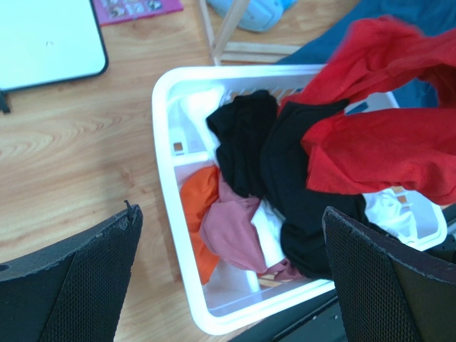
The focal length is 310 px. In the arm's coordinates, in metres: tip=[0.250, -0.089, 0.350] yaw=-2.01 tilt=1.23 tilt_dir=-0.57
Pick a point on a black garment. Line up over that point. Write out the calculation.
Black garment: at (240, 122)
Where the gripper would land: (153, 257)
Error right in the image ~ 0.089 m
Error up in the image ~ 0.178 m
Image right, in the arm's axes = (cos(yaw), sin(yaw)) = (cos(-2.01), sin(-2.01)) = (-0.425, -0.905)
Image up, in the arm's axes = (-sin(yaw), cos(yaw)) = (0.905, -0.425)
Move = error right * image right + error up * image up = 0.089 * (-0.425, -0.905) + 0.178 * (0.905, -0.425) = (0.123, -0.156) m
New position = tip + move = (0.250, -0.089) + (0.123, -0.156) = (0.373, -0.245) m
Length of the move = sqrt(0.123**2 + (-0.156)**2) = 0.199 m
Lined up to begin with (within 0.02 m)? 0.199 >= 0.02, so no
